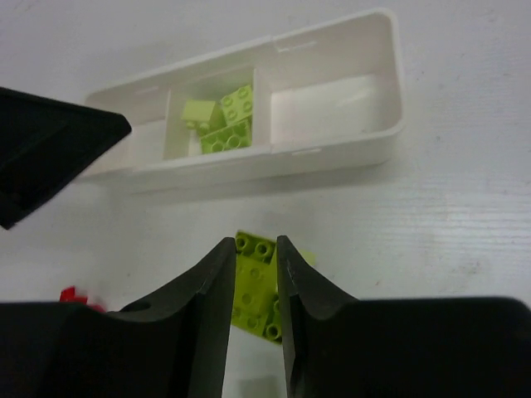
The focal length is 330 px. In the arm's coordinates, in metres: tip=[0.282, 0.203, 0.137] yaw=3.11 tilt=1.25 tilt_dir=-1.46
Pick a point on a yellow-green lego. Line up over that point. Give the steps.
Yellow-green lego: at (236, 104)
Spot straight below the gripper: (318, 274)
Error right in the picture ≈ -0.056 m
Error up in the picture ≈ 0.146 m
Picture right, in the arm's axes = (cos(yaw), sin(yaw)) = (cos(3.11), sin(3.11)) = (-1.000, 0.032)
Picture up, in the arm's axes = (-sin(yaw), cos(yaw)) = (-0.032, -1.000)
Move = error right · picture right + error up · picture up = -0.056 · (-1.000, 0.032) + 0.146 · (-0.032, -1.000) = (0.051, -0.148) m
New position = tip + move = (0.282, 0.203) + (0.051, -0.148) = (0.333, 0.055) m
Distance to move = √(0.051² + (-0.148)²) = 0.157 m
Lined up before the move (within 0.02 m)? 0.157 ≥ 0.02, so no
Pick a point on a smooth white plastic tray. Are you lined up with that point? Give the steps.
Smooth white plastic tray: at (327, 80)
Spot straight below the gripper: (318, 274)
Error right in the picture ≈ 0.021 m
Error up in the picture ≈ 0.163 m
Picture right, in the arm's axes = (cos(yaw), sin(yaw)) = (cos(3.11), sin(3.11)) = (-1.000, 0.032)
Picture up, in the arm's axes = (-sin(yaw), cos(yaw)) = (-0.032, -1.000)
Move = error right · picture right + error up · picture up = 0.021 · (-1.000, 0.032) + 0.163 · (-0.032, -1.000) = (-0.026, -0.162) m
New position = tip + move = (0.282, 0.203) + (-0.026, -0.162) = (0.256, 0.041) m
Distance to move = √((-0.026)² + (-0.162)²) = 0.164 m
Lined up (within 0.02 m)? 0.164 ≥ 0.02, so no
